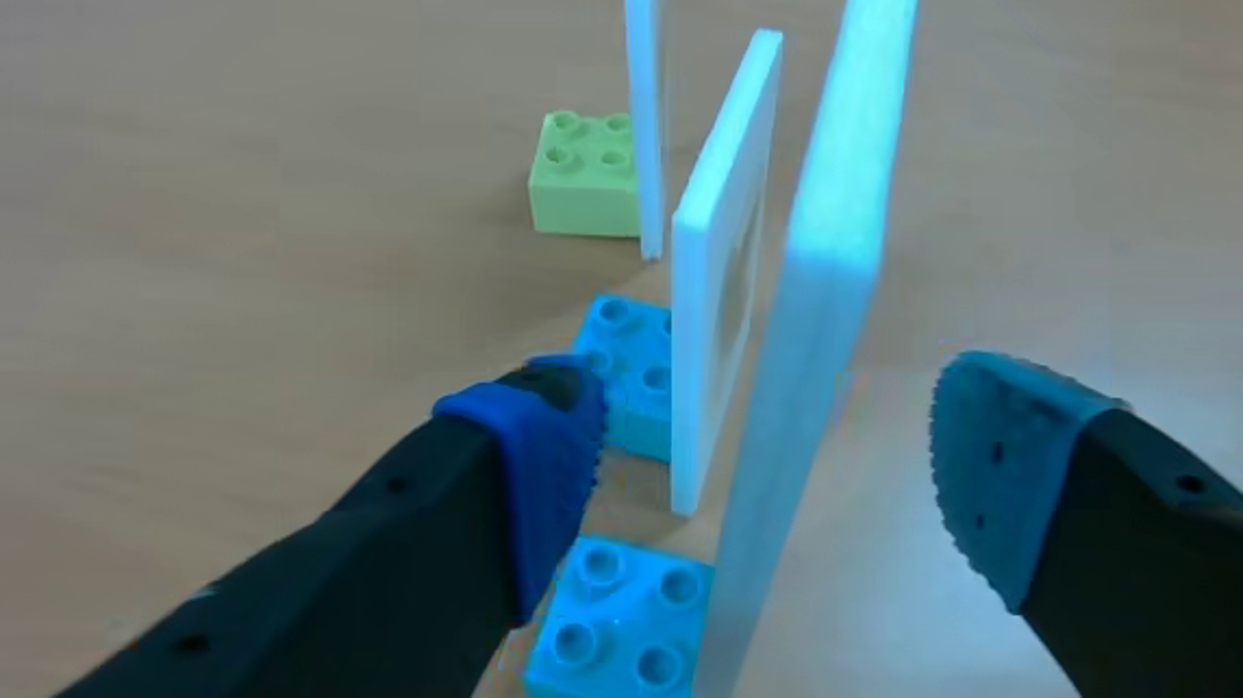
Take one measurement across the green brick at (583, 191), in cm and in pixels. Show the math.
True size ~ 3.6 cm
Opposite edges: (583, 116), (583, 235)
Size in pixels = 235 - 116 = 119 px
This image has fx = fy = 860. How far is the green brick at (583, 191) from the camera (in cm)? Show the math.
Depth = focal length * true size / size in pixels = 860 * 3.6 / 119 = 26.0 cm
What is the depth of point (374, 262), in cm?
24.0
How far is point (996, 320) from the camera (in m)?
0.25
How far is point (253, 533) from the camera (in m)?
0.19
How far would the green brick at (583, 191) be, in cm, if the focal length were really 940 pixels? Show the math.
Depth = focal length * true size / size in pixels = 940 * 3.6 / 119 = 28.4 cm
